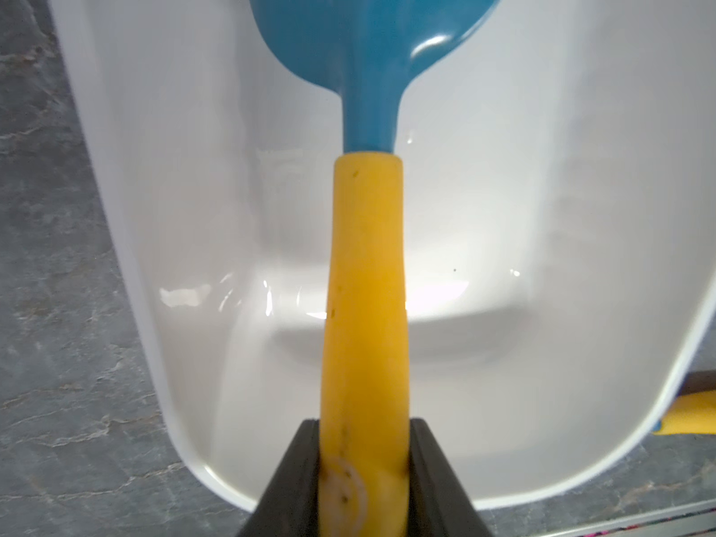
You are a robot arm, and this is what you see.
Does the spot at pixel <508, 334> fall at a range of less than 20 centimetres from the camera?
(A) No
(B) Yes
(B) Yes

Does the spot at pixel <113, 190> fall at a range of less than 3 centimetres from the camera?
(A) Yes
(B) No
(B) No

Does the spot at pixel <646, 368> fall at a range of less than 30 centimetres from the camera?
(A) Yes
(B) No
(A) Yes

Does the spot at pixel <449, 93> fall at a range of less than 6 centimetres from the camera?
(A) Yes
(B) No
(B) No

